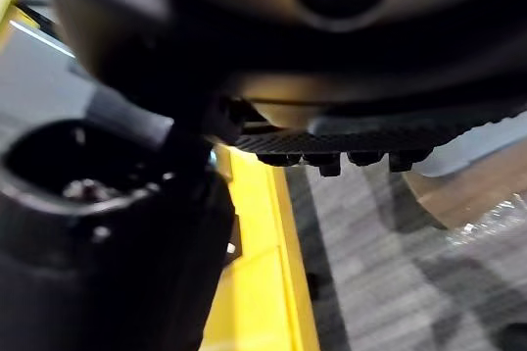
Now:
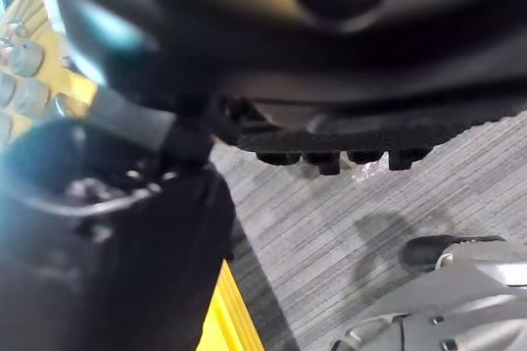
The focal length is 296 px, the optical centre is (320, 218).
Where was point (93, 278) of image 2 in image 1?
on the gripper
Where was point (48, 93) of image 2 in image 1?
hidden
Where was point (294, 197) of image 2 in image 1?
[382, 250]
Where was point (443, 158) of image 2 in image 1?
out of view
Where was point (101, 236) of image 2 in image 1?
on the gripper
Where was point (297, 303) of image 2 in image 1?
out of view
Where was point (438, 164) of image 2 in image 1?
out of view
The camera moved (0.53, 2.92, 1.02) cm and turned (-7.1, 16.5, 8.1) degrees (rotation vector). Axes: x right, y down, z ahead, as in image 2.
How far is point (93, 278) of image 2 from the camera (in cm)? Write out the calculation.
Match in image 1: it moves with the camera, so can't triangulate
Depth by eye: about 3.9 cm
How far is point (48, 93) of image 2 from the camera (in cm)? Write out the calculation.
Match in image 1: hidden, so can't triangulate
Depth by eye: about 67.5 cm
